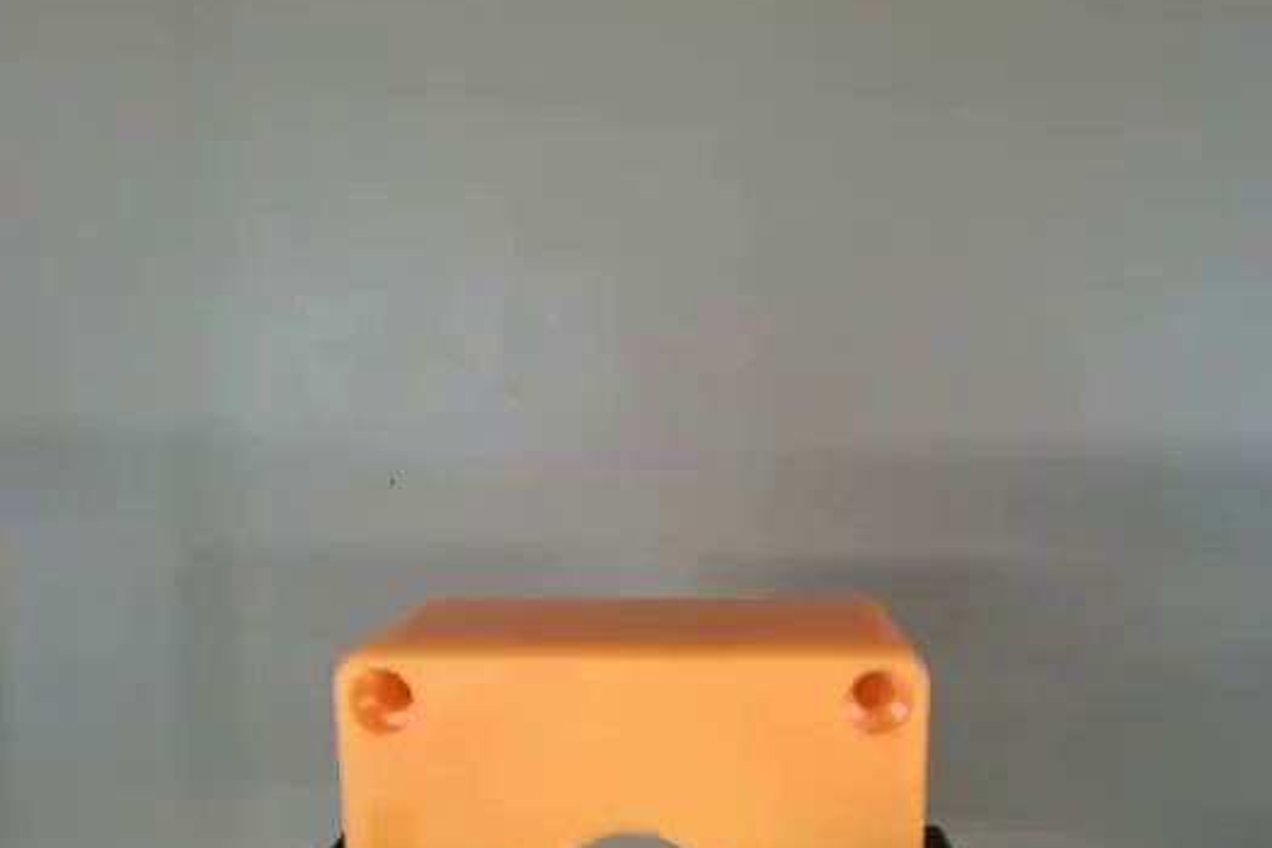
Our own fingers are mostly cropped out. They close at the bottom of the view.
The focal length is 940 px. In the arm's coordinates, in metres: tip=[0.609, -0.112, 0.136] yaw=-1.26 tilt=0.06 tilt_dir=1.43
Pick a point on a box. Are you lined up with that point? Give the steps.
Box: at (636, 781)
Where the gripper would land: (652, 846)
Offset right in the picture: about 0.002 m
Offset up in the picture: about 0.023 m
Picture right, in the arm's axes = (cos(yaw), sin(yaw)) = (cos(-1.26), sin(-1.26)) = (0.306, -0.952)
Picture up, in the arm's axes = (-sin(yaw), cos(yaw)) = (0.952, 0.306)
Move = offset right * picture right + offset up * picture up = 0.002 * (0.306, -0.952) + 0.023 * (0.952, 0.306) = (0.023, 0.005) m
New position = tip + move = (0.609, -0.112) + (0.023, 0.005) = (0.632, -0.107) m
Distance to move = sqrt(0.023^2 + 0.005^2) = 0.024 m
Lined up (within 0.02 m)? 0.024 >= 0.02, so no
